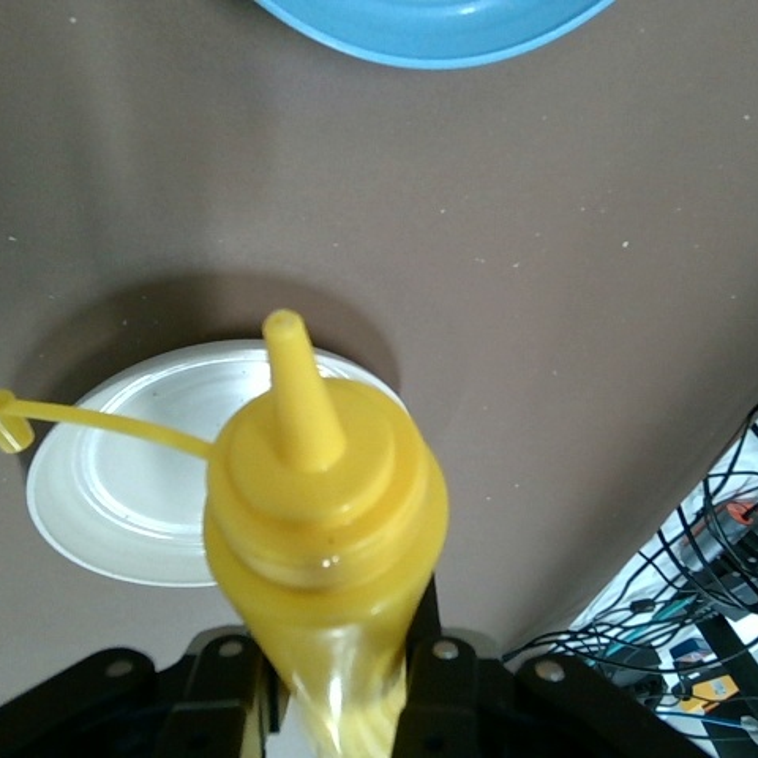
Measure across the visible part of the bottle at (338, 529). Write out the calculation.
Real size: about 4.5 cm
Opposite edges: (227, 598), (439, 469)
Apparent size = sqrt((439 - 227)^2 + (598 - 469)^2) = 248 px
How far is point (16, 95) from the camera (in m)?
0.198
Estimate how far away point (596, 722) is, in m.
0.095
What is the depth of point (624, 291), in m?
0.357
